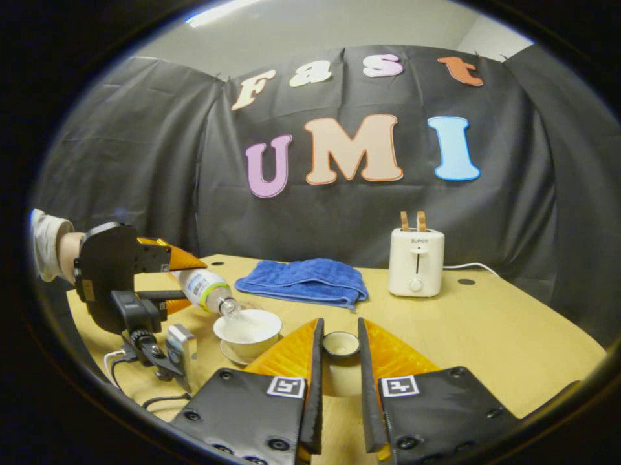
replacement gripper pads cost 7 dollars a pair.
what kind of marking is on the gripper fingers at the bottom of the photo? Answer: each one has a square black and white tag on it.
Give me the range from the camera to the point at (497, 335). Answer: The point at (497, 335) sits about 18.5 centimetres away.
Range to the folded blue towel at (303, 280)? Answer: The depth is 47.1 centimetres.
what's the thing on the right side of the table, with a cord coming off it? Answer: a white toaster
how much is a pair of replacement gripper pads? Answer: a pair costs 7 dollars.
Work out how far the cream toaster at (416, 261) is from the camera's viewpoint. Answer: Estimated at 39.3 centimetres.
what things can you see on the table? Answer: toaster, towel, bottle, bowl, cup, grippers
